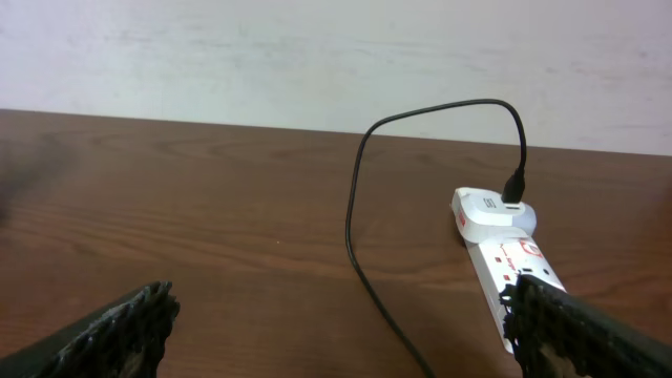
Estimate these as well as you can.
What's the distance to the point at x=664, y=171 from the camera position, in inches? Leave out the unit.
20.1
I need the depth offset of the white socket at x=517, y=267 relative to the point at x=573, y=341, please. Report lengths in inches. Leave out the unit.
8.8
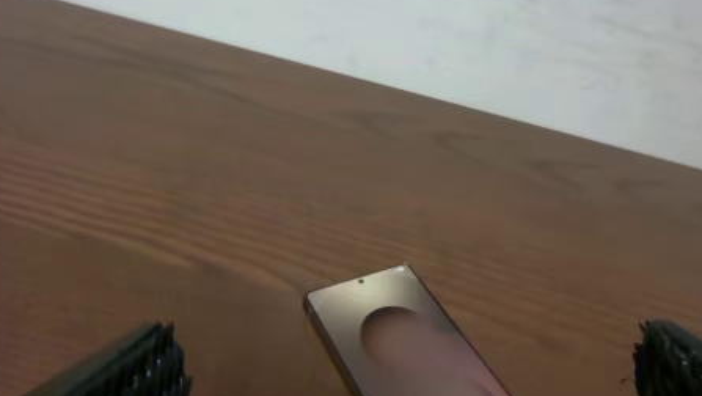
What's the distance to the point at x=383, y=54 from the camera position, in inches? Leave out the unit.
23.2
